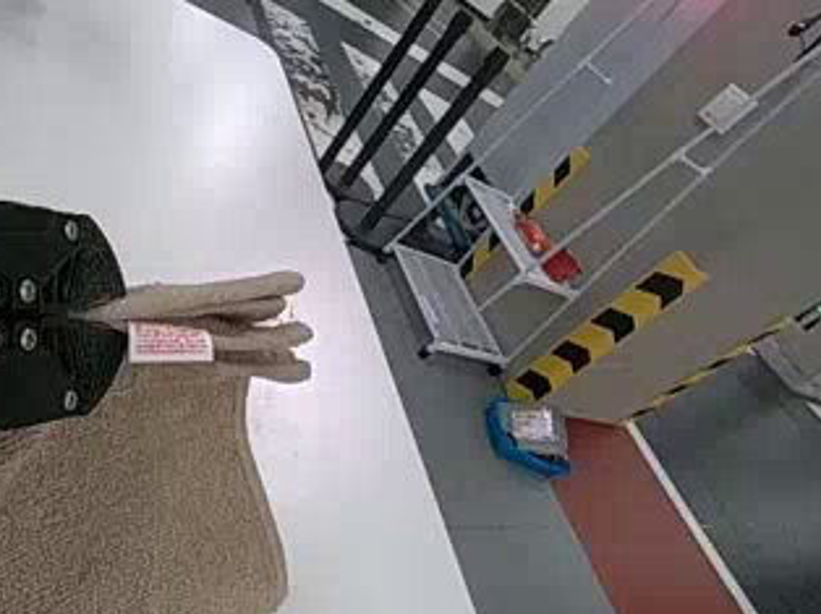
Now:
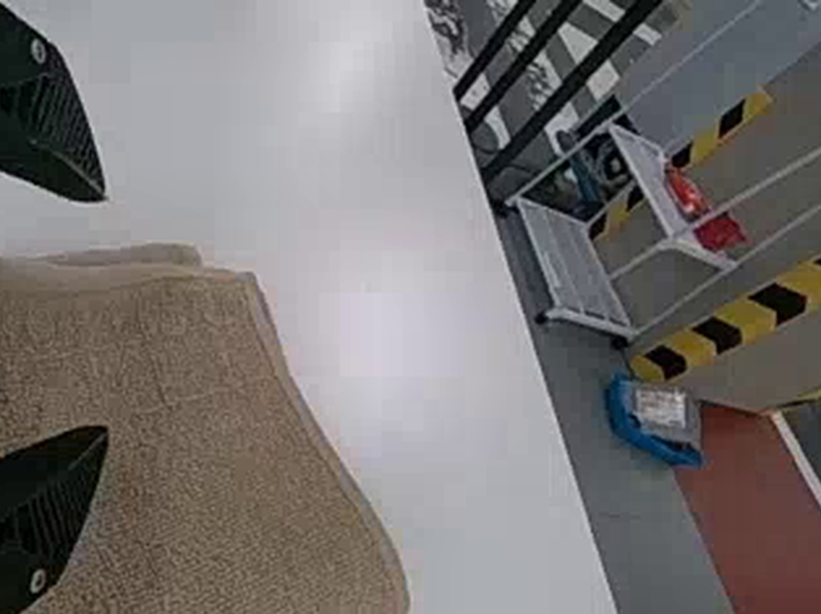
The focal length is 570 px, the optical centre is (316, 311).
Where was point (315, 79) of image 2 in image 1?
[188, 144]
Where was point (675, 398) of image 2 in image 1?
[544, 415]
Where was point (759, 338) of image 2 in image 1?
[603, 356]
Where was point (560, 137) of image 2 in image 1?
[428, 188]
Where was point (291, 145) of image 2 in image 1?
[169, 200]
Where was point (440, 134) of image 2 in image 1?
[301, 188]
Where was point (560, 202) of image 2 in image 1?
[433, 247]
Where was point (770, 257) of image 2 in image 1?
[602, 285]
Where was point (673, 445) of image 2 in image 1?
[546, 458]
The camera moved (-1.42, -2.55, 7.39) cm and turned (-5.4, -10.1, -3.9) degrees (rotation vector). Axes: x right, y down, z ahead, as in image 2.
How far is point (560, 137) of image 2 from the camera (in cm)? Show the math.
In image 1: (428, 188)
Lens distortion: small
Without the rotation = (428, 188) rotated by (5.4, 10.1, 3.9) degrees = (553, 134)
Parallax in x = 553 - 560 = -7 px, too small to triangulate
Estimated depth ≈ 265.7 cm
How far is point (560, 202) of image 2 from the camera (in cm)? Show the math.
In image 1: (433, 247)
Lens distortion: small
Without the rotation = (433, 247) rotated by (5.4, 10.1, 3.9) degrees = (552, 199)
Parallax in x = 552 - 560 = -8 px, too small to triangulate
Estimated depth ≈ 247.5 cm
